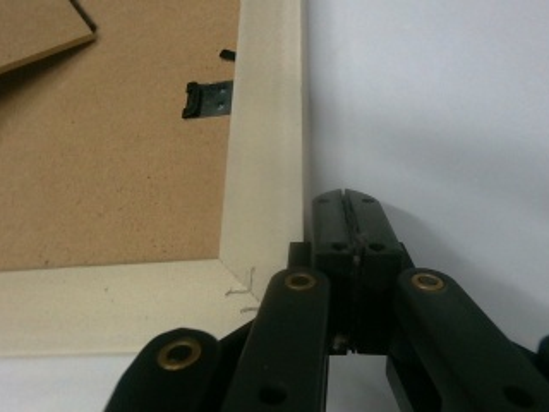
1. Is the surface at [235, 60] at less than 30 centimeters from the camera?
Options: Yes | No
Yes
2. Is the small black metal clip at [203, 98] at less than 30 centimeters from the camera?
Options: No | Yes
Yes
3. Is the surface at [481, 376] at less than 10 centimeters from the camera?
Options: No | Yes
Yes
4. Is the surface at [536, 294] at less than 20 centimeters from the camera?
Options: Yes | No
Yes
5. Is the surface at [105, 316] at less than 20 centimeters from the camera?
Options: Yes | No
Yes
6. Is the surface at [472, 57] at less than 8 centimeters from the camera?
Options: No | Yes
No
